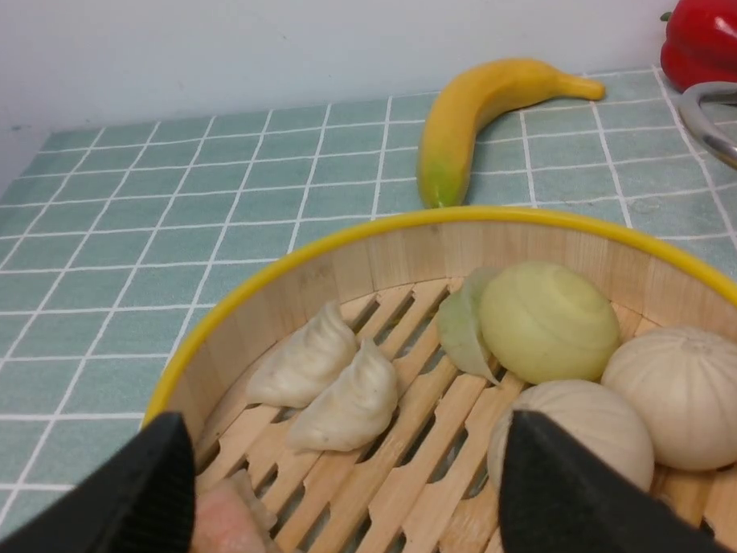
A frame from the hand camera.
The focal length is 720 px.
Judging by eye, the spot at <374, 415> is 276 mm from the camera.
The distance from the camera to the spot at <71, 91> is 581 mm.
From the viewpoint of this photo, the spot at <553, 451> is 100 mm away.
In this image, the depth of the spot at <120, 418> is roughly 339 mm.
Of the two, the spot at <59, 47> and the spot at <401, 186>, the farther is the spot at <59, 47>.
The range from the camera to the spot at <574, 374> is 275 mm.
